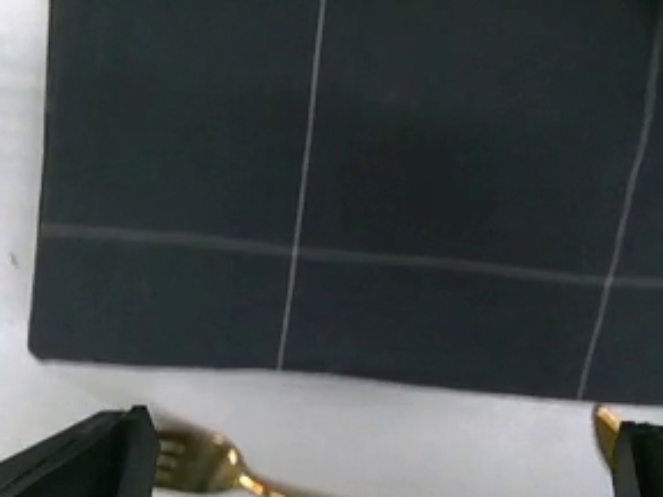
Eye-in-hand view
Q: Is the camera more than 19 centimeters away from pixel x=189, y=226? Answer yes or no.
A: Yes.
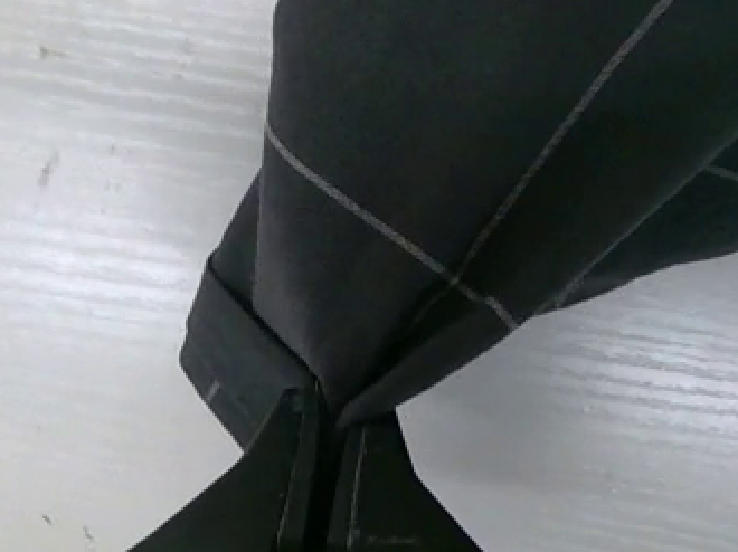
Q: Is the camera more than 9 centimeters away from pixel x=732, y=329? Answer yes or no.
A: Yes.
